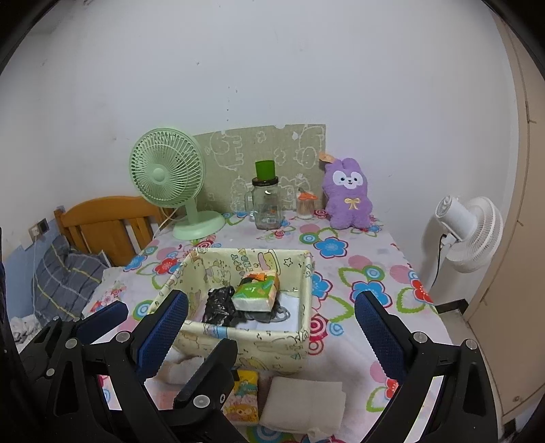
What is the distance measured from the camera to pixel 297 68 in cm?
48.0

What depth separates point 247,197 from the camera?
0.70 metres

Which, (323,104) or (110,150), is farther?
(110,150)

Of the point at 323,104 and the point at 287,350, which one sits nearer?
the point at 287,350

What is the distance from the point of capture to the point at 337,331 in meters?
0.28

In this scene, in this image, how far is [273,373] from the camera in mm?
232

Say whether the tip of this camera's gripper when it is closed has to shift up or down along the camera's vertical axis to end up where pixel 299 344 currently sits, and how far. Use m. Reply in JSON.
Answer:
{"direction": "down", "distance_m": 0.073}

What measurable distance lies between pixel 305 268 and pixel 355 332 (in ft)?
0.43

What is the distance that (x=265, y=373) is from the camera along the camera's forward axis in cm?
23.2

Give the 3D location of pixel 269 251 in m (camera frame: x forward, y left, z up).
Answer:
(0.318, 0.001, -0.028)

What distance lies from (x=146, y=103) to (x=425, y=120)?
38.41 inches

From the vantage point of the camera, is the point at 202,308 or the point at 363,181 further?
the point at 363,181

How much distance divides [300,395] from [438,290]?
3.722 feet

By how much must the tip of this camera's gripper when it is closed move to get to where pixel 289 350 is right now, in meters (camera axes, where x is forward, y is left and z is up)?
(0.067, -0.018, -0.087)

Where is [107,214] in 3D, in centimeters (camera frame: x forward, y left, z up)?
(73.8, 73.9, 8.4)

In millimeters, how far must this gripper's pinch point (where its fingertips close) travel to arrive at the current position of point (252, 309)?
161

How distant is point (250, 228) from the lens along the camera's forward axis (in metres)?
0.61

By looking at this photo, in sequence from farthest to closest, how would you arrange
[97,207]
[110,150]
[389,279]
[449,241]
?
1. [97,207]
2. [110,150]
3. [449,241]
4. [389,279]

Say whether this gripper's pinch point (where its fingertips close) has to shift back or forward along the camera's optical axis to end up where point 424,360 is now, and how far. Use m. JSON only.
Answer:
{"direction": "back", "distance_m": 0.081}

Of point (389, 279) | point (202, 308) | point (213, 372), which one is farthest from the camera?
point (389, 279)

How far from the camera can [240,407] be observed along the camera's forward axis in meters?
0.17

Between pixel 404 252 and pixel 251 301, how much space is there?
29.71 inches

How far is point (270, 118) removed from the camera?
1.867 feet

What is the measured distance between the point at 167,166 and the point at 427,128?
2.670 ft

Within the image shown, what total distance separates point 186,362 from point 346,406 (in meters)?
0.22

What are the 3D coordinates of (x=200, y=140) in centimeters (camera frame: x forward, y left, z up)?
(61.5, 23.2, 30.4)

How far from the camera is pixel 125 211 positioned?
0.72 meters
